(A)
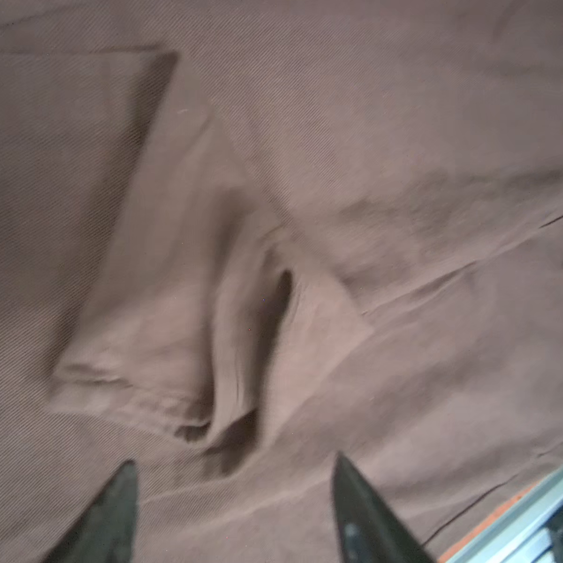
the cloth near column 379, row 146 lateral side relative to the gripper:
right
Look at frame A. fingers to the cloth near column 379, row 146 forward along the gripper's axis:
16.2 cm
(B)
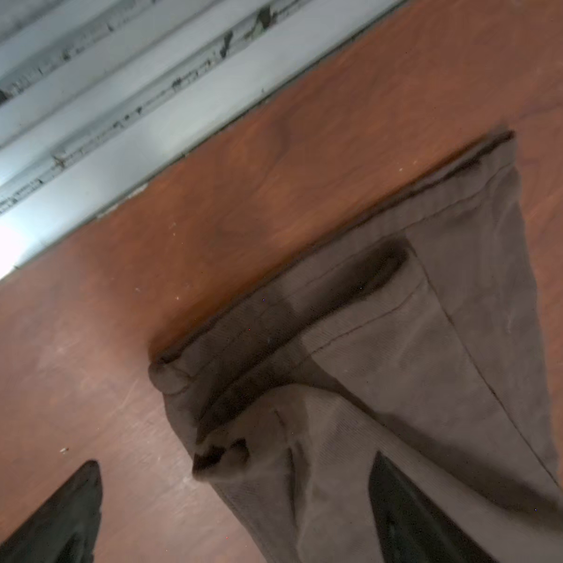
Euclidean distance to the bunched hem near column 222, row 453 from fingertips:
6.2 cm
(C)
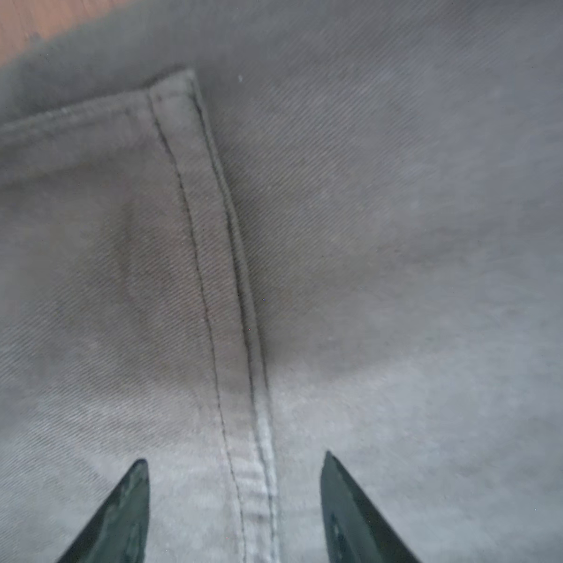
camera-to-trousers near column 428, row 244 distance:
11.7 cm
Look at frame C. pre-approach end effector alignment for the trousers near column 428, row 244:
right: 7.2 cm / up: 5.0 cm
